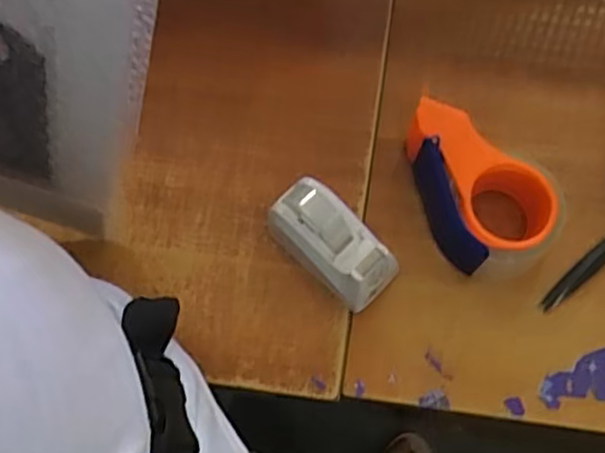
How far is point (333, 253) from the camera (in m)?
0.54
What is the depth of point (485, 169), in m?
0.55
